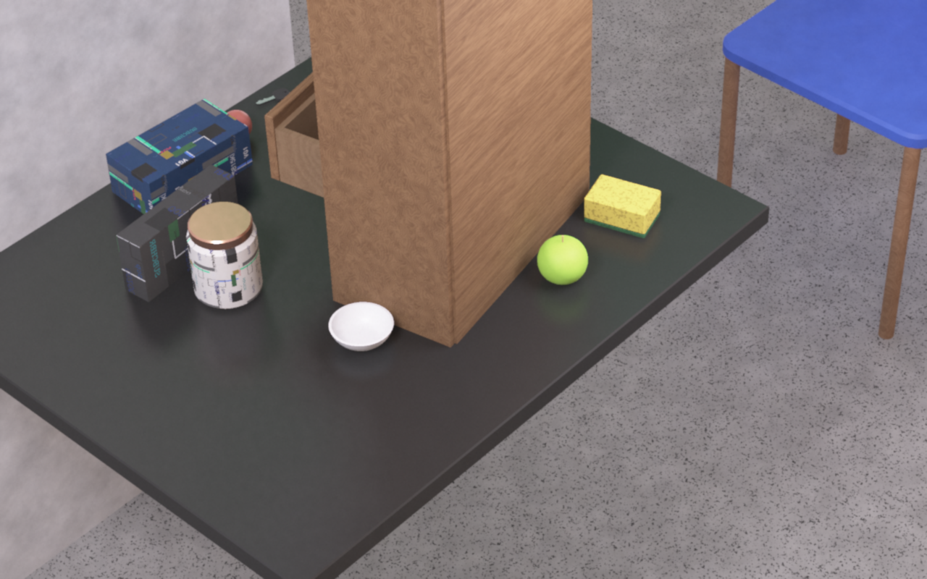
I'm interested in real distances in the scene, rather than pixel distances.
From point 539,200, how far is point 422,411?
33.4cm

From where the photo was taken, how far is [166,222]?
264.2cm

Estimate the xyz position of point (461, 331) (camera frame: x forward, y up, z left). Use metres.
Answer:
(2.597, -0.051, 0.002)

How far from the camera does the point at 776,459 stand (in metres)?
3.603

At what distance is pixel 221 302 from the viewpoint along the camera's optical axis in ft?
8.670

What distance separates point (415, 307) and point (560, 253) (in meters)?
0.198

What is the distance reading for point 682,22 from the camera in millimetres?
4577

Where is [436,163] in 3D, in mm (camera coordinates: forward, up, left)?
(2410, 143, 31)

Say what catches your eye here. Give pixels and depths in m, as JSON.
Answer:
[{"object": "jar", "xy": [224, 255], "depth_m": 2.592}]

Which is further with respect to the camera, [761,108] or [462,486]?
[761,108]

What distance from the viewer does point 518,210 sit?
262.3cm

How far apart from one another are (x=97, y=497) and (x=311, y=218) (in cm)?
92.9

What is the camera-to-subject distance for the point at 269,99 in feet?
9.770

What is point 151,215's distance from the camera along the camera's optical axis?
265.3cm

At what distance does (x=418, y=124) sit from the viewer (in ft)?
7.834

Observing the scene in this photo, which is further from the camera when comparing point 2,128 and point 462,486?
point 462,486

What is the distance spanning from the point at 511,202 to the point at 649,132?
173.4 centimetres
